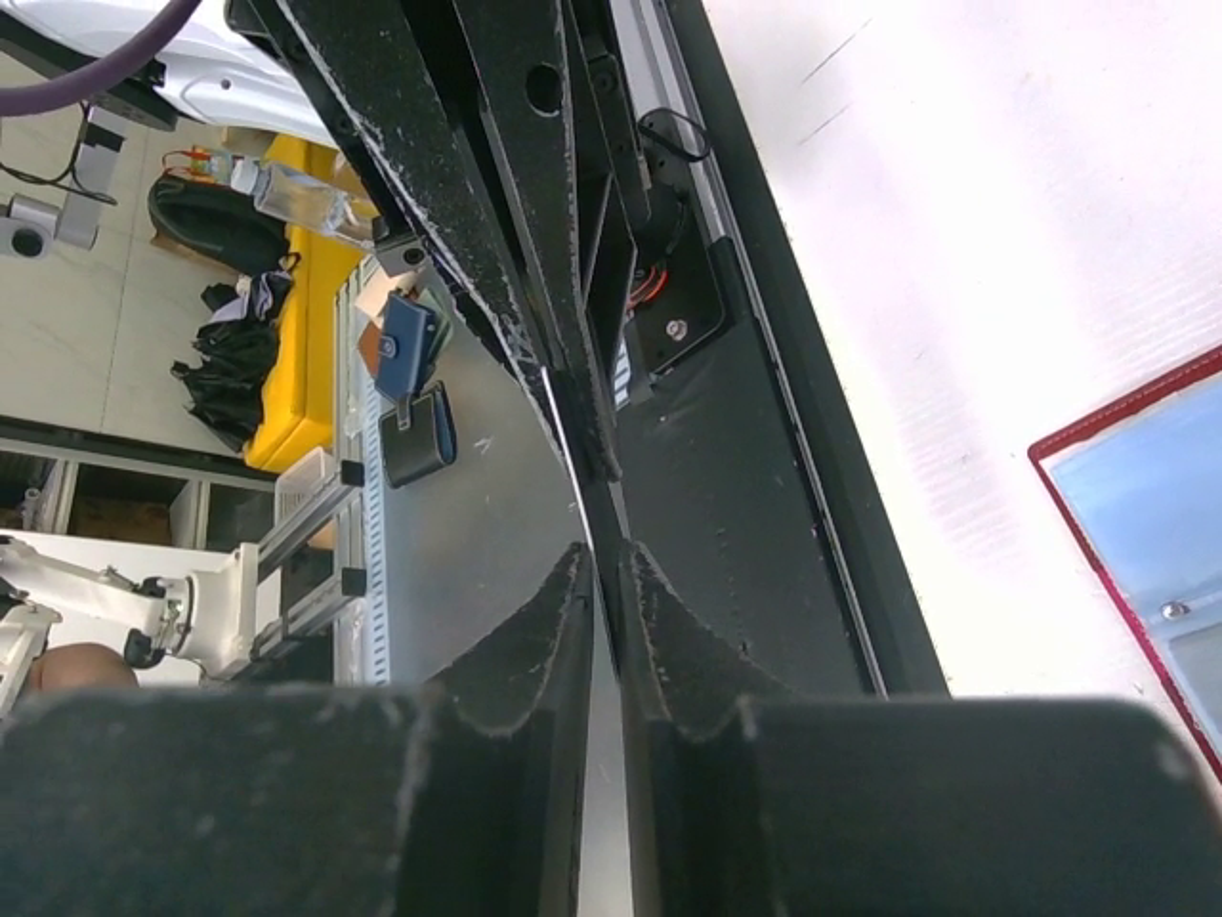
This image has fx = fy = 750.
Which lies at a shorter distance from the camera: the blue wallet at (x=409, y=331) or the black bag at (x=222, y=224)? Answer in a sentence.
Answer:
Of the blue wallet at (x=409, y=331) and the black bag at (x=222, y=224), nearest the camera position is the blue wallet.
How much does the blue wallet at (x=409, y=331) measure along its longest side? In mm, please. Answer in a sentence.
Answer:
Taking its longest dimension, the blue wallet at (x=409, y=331) measures about 94 mm.
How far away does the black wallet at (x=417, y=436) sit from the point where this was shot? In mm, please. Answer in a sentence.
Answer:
The camera is separated from the black wallet at (x=417, y=436) by 685 mm.
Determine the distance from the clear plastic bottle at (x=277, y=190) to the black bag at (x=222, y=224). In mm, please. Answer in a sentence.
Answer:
The black bag at (x=222, y=224) lies at a distance from the clear plastic bottle at (x=277, y=190) of about 1920 mm.
